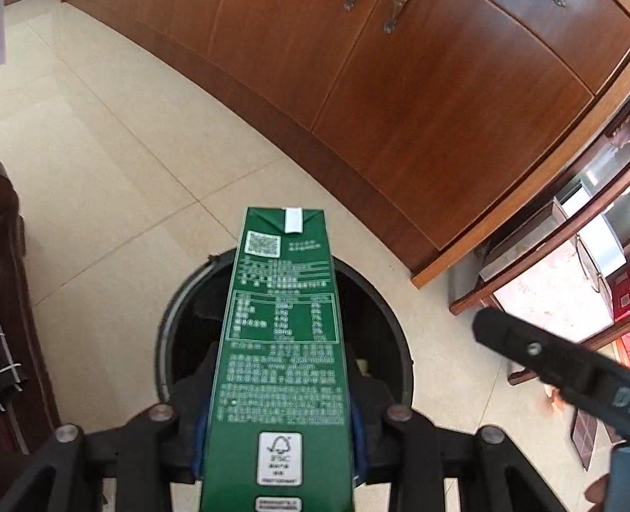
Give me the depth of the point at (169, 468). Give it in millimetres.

About 57 mm.

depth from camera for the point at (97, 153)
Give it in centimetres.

That's 57.1 cm.

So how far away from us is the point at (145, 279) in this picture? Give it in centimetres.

48.5 cm.

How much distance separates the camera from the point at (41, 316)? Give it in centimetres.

It's 37.0 cm away.

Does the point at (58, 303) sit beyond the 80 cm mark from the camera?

no

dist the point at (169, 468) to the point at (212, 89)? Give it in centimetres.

My estimate is 94.3 cm.

